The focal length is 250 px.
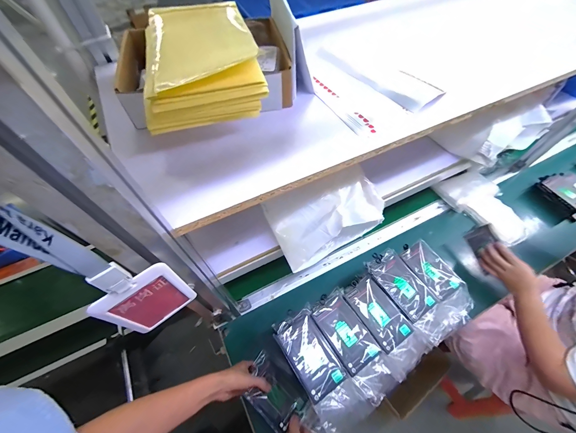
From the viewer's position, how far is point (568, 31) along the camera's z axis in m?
0.519

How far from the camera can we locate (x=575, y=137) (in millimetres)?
1015

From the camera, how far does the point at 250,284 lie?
0.746 m

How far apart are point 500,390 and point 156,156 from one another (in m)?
1.114

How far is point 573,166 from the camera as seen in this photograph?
37.03 inches

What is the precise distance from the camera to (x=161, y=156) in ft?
1.079

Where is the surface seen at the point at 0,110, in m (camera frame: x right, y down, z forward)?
(-0.119, -0.044, 0.104)

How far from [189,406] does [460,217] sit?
36.57 inches

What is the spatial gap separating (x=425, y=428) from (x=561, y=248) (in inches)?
36.86

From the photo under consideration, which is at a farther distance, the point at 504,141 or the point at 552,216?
the point at 552,216

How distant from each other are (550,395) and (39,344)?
126.7 cm

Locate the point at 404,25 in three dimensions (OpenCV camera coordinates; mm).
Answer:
(242, -396, 522)

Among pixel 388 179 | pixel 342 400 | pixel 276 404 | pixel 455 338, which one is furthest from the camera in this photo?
pixel 455 338

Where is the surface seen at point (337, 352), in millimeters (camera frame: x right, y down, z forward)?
(98, 266, 494)

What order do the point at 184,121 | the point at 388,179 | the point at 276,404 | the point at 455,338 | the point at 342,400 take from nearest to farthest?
1. the point at 184,121
2. the point at 342,400
3. the point at 276,404
4. the point at 388,179
5. the point at 455,338

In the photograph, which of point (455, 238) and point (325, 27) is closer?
point (325, 27)

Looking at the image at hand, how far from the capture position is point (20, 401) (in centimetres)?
29.7

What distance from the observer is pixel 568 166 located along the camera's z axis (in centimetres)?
93.8

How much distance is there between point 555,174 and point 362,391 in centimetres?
103.7

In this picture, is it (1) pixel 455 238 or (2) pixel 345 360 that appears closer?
(2) pixel 345 360

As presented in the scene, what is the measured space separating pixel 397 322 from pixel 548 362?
16.64 inches

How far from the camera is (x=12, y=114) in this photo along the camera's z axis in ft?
0.349

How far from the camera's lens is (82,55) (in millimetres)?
430
